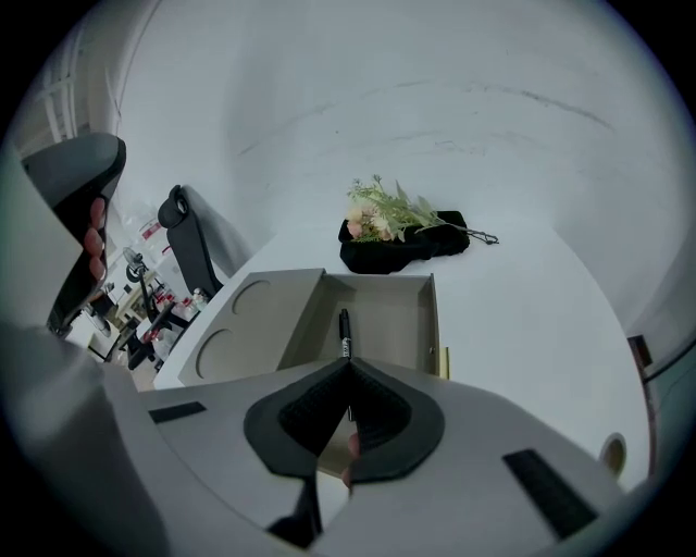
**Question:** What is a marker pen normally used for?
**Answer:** Writing or drawing

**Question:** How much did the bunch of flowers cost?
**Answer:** The photo can't tell us what the flowers cost.

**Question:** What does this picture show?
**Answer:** A gripper's wide-angle view of a white table with an open grey container, a black item lying in front of the gripper's jaws, and flowers resting on black fabric against a pale wall.

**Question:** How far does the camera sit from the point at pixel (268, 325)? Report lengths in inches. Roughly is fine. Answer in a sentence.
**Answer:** The depth is 8 inches.

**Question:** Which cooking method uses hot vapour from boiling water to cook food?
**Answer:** Steaming

